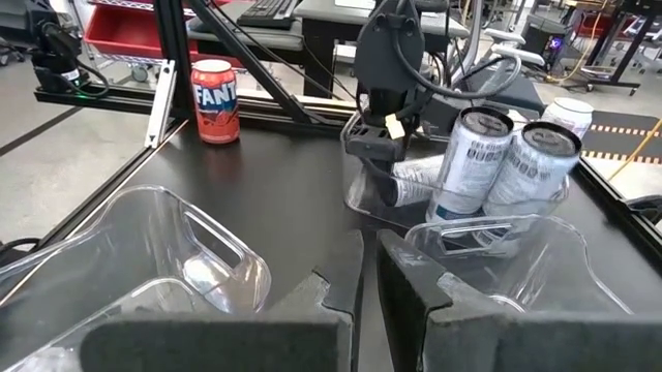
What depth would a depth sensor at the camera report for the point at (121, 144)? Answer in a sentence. It's roughly 218.3 centimeters from the lens.
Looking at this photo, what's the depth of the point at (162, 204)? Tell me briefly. Maybe 28.5 centimeters.
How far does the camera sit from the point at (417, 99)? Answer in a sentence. It's roughly 36.2 centimeters from the lens.
